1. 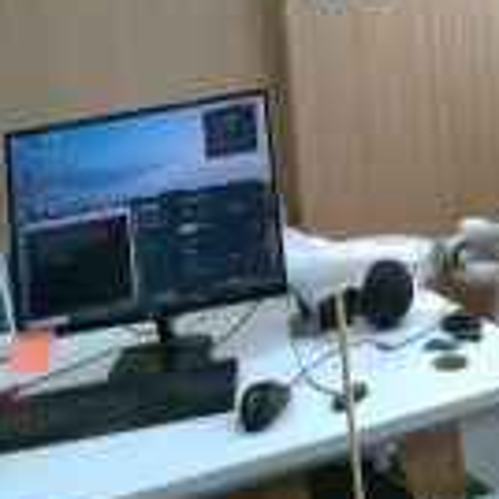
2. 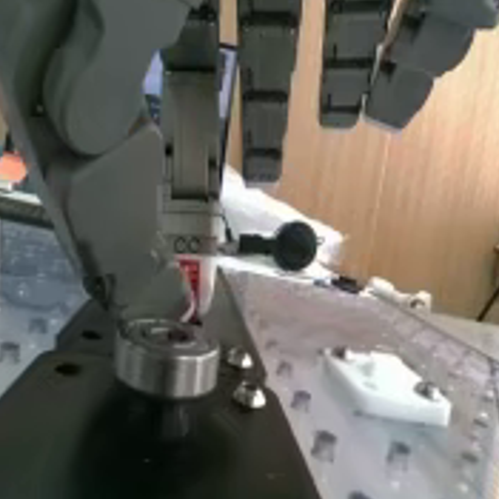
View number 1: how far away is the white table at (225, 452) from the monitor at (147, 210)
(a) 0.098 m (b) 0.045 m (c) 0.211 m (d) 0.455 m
(d)
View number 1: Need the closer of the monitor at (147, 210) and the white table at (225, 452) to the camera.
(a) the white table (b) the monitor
(a)
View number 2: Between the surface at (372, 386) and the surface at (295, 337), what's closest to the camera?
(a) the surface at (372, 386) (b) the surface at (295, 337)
(a)
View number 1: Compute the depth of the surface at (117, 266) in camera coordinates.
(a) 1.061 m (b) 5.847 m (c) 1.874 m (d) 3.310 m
(a)
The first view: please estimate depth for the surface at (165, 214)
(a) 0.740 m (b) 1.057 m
(b)
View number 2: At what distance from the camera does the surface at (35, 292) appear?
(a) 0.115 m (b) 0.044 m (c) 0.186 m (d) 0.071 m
(c)
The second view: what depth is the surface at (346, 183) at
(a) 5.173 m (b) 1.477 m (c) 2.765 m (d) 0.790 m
(c)
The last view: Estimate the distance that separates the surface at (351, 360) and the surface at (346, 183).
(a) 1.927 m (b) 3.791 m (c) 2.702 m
(c)
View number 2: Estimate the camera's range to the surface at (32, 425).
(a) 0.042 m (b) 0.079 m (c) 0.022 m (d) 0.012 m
(b)
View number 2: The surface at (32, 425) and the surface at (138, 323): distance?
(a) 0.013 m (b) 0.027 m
(b)
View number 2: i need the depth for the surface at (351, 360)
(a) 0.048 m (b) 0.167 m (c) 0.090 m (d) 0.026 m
(b)
